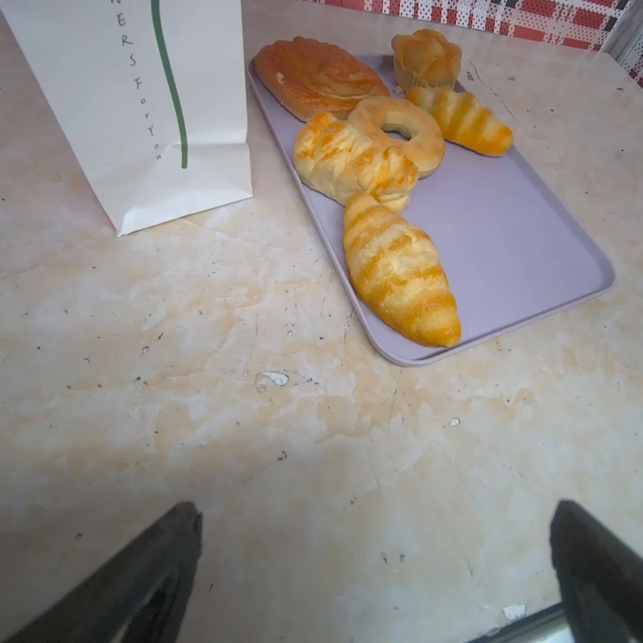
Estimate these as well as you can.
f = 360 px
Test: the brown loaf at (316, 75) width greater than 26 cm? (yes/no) no
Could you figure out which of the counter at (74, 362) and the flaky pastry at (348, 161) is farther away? the flaky pastry
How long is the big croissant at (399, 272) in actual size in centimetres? 12.5 cm
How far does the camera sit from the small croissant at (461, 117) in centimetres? 39.9 cm
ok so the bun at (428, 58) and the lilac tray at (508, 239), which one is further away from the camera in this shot the bun
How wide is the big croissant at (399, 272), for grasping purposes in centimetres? 6.7 cm
